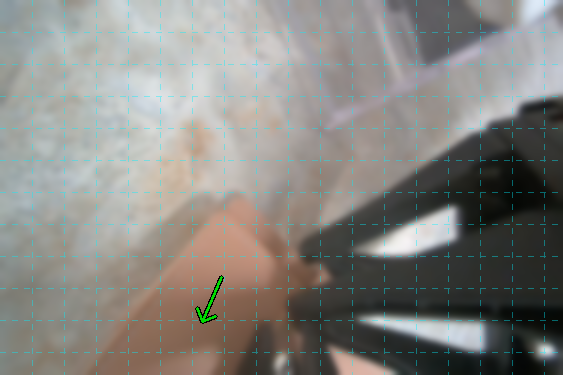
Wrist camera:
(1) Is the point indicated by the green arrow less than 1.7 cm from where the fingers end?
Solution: nope
